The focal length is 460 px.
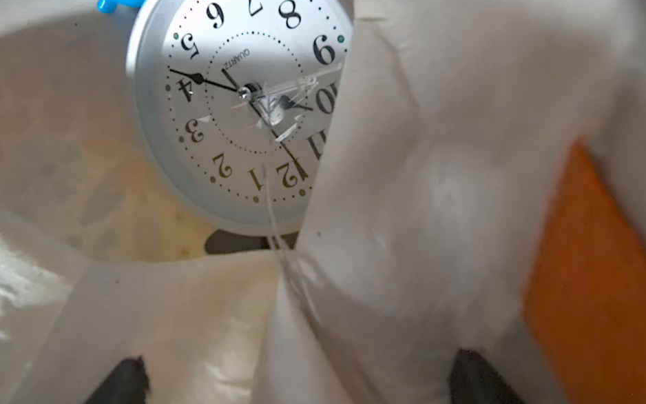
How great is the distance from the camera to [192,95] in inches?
7.13

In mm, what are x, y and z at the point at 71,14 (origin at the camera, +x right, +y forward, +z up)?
(-132, 223, 91)

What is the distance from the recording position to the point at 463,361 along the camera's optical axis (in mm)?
99

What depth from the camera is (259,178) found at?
180 mm

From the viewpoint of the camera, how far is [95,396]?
8.3 centimetres

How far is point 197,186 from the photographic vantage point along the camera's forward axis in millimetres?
190

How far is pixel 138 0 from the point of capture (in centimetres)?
19.1

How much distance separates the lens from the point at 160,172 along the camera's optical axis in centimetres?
19.1

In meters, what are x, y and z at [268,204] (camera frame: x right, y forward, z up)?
(-0.022, 0.182, 0.000)

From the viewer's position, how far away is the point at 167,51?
0.584ft

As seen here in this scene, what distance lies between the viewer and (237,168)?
182 millimetres
